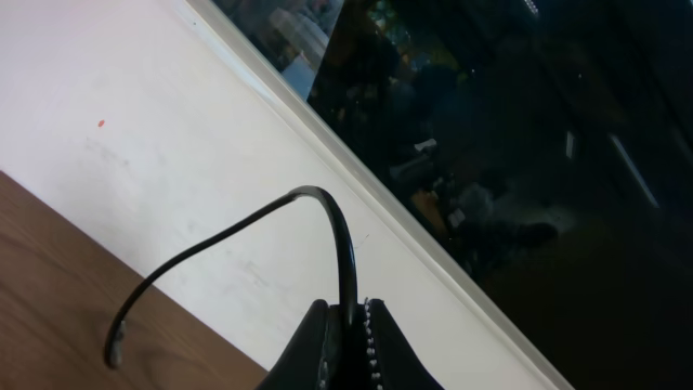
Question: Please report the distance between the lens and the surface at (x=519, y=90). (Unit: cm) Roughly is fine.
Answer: 68 cm.

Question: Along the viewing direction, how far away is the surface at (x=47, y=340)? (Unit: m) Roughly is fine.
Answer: 0.41 m.

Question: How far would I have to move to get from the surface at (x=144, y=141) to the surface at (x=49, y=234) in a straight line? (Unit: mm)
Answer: 193 mm.

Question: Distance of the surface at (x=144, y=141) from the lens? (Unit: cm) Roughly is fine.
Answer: 47 cm.

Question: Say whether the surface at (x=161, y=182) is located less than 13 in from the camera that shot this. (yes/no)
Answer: No.

